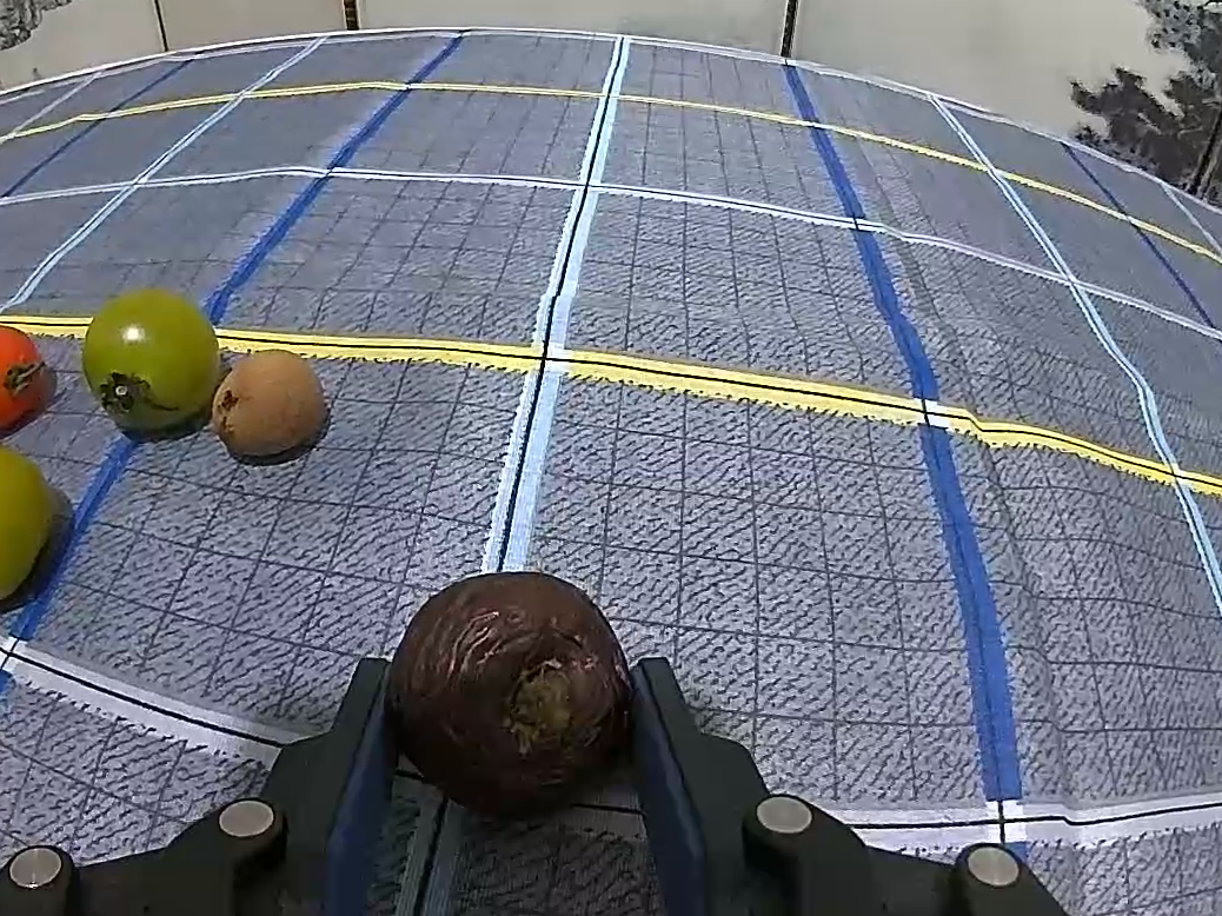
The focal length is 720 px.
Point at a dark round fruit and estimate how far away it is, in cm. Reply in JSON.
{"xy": [510, 690], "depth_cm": 10.2}
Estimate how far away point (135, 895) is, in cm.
6.6
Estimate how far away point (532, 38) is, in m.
0.395
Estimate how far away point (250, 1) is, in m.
0.774
